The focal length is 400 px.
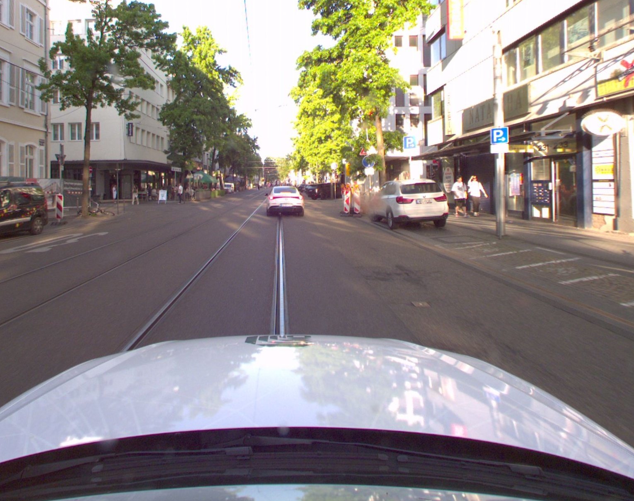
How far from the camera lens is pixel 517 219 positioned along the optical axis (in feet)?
52.5

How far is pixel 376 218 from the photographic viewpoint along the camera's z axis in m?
17.7

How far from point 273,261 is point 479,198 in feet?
43.3

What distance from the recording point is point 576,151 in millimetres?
13240

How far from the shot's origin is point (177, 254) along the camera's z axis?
8745 millimetres

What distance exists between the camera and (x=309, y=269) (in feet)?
24.1

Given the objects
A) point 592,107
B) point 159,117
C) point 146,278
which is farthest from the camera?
point 159,117

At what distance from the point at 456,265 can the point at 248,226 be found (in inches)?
337

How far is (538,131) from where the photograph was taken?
12868mm

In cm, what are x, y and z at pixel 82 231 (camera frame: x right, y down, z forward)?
(-855, -66, 1382)

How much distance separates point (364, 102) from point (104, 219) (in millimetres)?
14116

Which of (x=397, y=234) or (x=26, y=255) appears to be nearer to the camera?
(x=26, y=255)

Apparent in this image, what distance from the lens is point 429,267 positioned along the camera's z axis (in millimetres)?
7888

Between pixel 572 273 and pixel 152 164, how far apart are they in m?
37.1

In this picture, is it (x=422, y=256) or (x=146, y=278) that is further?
(x=422, y=256)

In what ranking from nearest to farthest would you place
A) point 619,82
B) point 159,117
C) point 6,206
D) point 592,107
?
point 619,82
point 6,206
point 592,107
point 159,117

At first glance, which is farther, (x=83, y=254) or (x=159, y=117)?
(x=159, y=117)

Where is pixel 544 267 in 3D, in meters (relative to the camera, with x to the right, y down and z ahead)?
(4.04, 0.24, 7.94)

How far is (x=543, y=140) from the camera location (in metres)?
15.4

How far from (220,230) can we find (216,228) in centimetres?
73

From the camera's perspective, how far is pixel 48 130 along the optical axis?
2176cm

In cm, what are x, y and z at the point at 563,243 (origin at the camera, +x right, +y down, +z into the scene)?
(576, -25, 1041)

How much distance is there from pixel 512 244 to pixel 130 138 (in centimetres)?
3506
